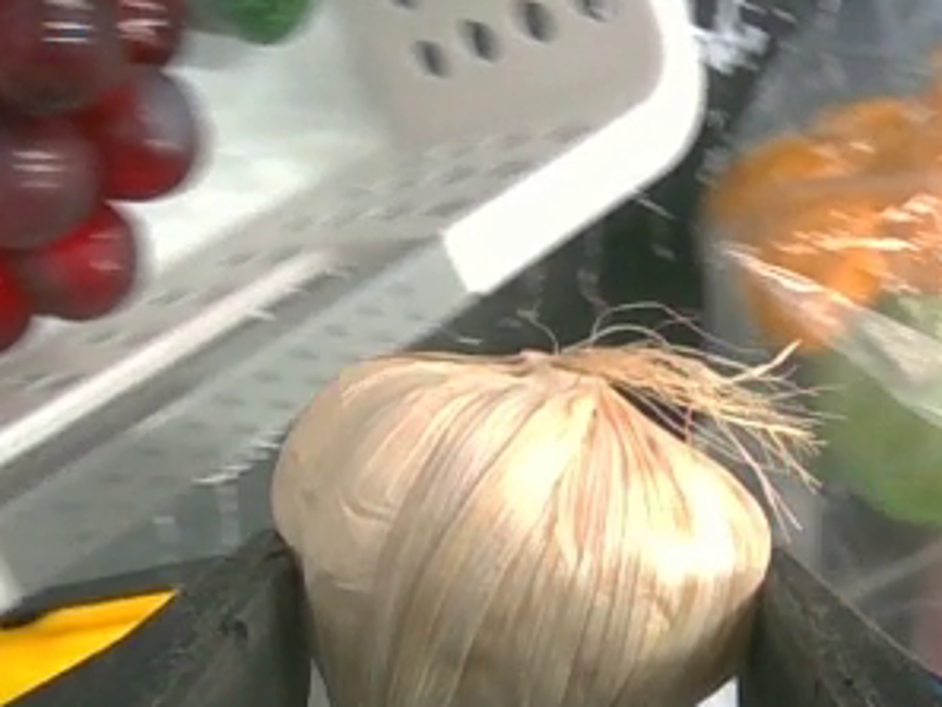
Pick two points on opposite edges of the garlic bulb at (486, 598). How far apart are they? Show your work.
Actual size ≈ 4.3 cm
Endpoints: (314, 647), (765, 519)
Size in pixels = sqrt((765 - 314)^2 + (647 - 519)^2) = 469 px
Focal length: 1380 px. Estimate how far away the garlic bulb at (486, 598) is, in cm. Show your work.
Distance from the camera = focal length * actual size / size in pixels = 1380 * 4.3 / 469 = 12.7 cm
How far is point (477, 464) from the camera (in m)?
0.120
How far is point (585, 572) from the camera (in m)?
0.117
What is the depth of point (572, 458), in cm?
12.1
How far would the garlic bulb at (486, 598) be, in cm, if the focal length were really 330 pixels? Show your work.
Distance from the camera = focal length * actual size / size in pixels = 330 * 4.3 / 469 = 3.0 cm
